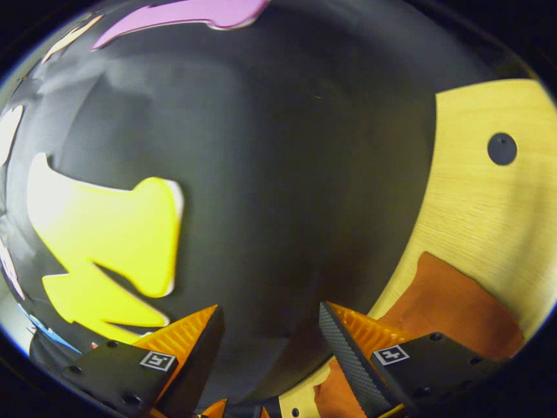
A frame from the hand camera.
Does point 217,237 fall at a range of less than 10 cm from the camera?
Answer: no
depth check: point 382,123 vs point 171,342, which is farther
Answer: point 382,123
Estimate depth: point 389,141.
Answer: about 17.7 cm
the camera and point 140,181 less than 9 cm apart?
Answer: no
